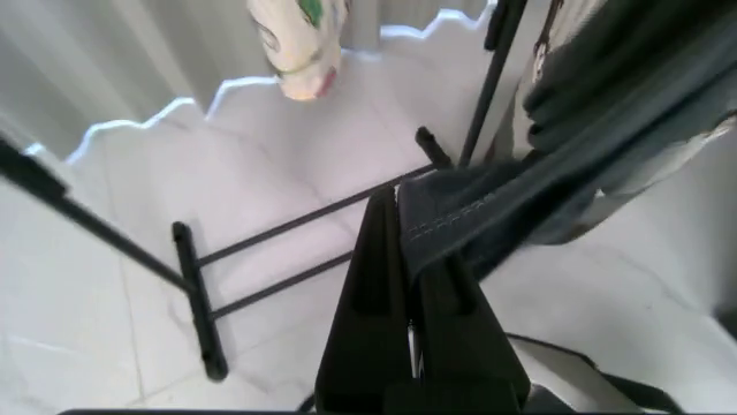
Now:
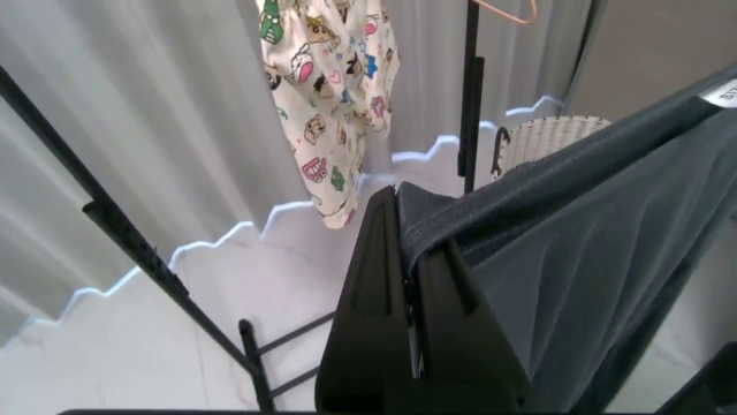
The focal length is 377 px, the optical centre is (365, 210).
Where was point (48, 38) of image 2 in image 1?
out of view
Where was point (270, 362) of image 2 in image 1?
[211, 277]
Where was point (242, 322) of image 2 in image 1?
[176, 225]
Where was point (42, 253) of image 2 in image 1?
out of view
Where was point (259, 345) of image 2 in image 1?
[199, 255]
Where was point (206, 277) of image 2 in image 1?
[132, 165]
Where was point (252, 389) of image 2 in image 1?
[189, 310]
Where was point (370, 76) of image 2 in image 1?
out of view
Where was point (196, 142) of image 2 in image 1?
out of view
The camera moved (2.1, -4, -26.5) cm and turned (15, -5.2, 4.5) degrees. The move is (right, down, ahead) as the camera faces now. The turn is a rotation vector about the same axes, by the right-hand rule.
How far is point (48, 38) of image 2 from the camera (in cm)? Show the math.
In image 1: out of view, so can't triangulate
Estimated depth ≈ 90.1 cm
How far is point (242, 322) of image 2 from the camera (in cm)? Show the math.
In image 1: (176, 225)
Lens distortion: small
Without the rotation = (176, 225) rotated by (-15, 5.2, -4.5) degrees = (215, 338)
Disparity in x = 215 − 242 = -27 px
Pixels from centre = 215 − 365 = -150 px
Depth = (focal length × move right − pixels from centre × move ahead) ÷ disparity = (377 × 2.1 − (-150) × (-26.5)) ÷ (-27) = (791.7 − 3975) ÷ (-27) = -3183.3 ÷ (-27) = 117.9 cm
